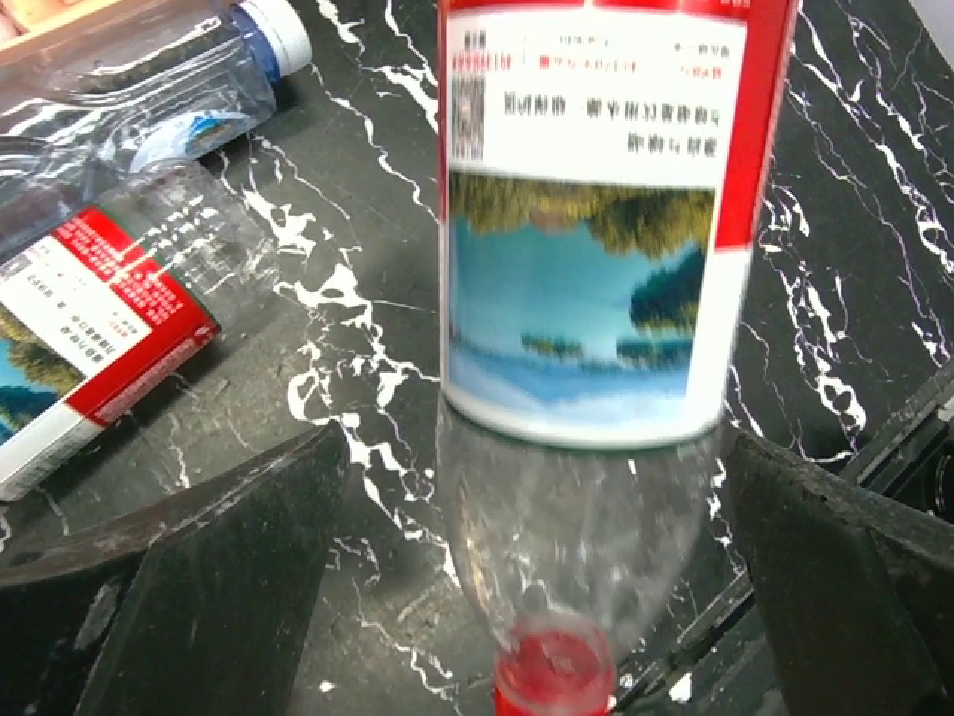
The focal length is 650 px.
Poking the bottle at (60, 336) so it moves away from the image's vertical centre line: left or right side? -> right
Which side of the red label at (96, 239) do I put my fingers on to slide it closer to the gripper, left or right, in the camera view? -> left
After spinning the image a full circle, would the bottle at (60, 336) lie left or right of centre? -> left
